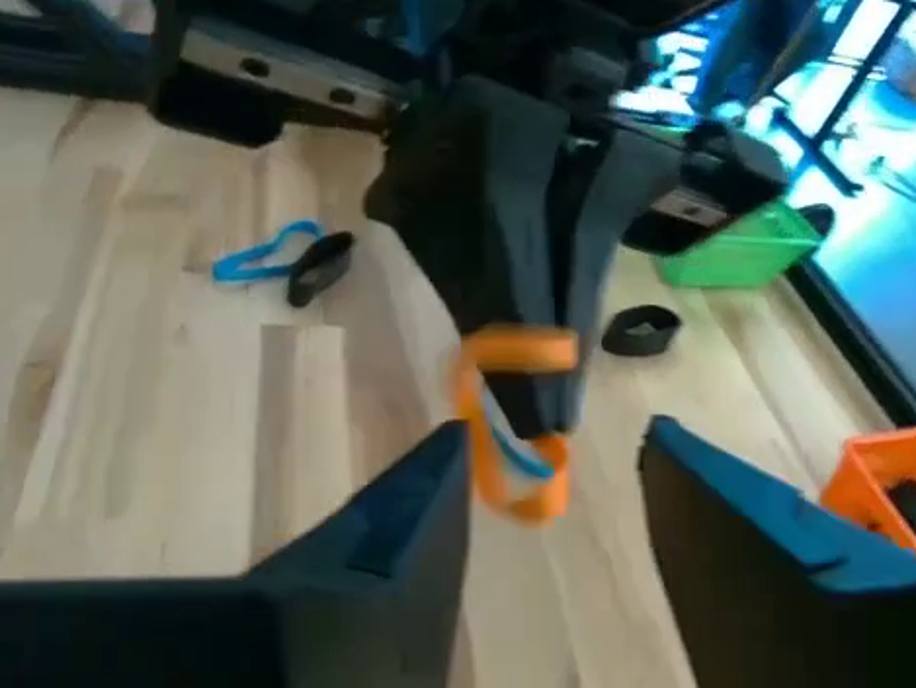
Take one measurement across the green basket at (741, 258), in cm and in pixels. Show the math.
True size ~ 10.8 cm
Opposite edges: (682, 287), (808, 223)
Size in pixels = sqrt((808 - 682)**2 + (287 - 223)**2) = 141 px
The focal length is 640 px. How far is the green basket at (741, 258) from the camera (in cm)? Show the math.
Depth = focal length * true size / size in pixels = 640 * 10.8 / 141 = 49.0 cm
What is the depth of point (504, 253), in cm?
14.6
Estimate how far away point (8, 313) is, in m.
0.310
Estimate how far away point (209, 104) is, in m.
0.158
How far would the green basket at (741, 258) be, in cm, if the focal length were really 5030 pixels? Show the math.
Depth = focal length * true size / size in pixels = 5030 * 10.8 / 141 = 385.3 cm
